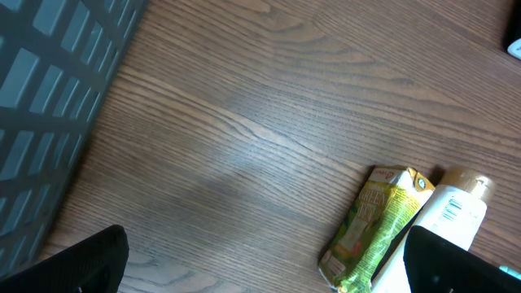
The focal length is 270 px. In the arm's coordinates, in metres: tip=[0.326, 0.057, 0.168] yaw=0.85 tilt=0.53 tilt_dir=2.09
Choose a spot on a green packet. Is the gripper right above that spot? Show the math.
Green packet: pixel (396, 190)
Going straight down, the gripper lands at: (228, 187)
Offset right in the picture ≈ 0.151 m
Offset up in the picture ≈ 0.001 m
Picture right, in the arm's axes = (cos(yaw), sin(yaw)) = (cos(0.85), sin(0.85)) = (0.660, 0.751)
Picture up, in the arm's axes = (-sin(yaw), cos(yaw)) = (-0.751, 0.660)
Move = offset right × picture right + offset up × picture up = 0.151 × (0.660, 0.751) + 0.001 × (-0.751, 0.660) = (0.099, 0.114) m
Target = tip + move = (0.326, 0.057) + (0.099, 0.114) = (0.425, 0.171) m
Distance to move = √(0.099² + 0.114²) = 0.151 m
Lined up (within 0.02 m)? 0.151 ≥ 0.02, so no
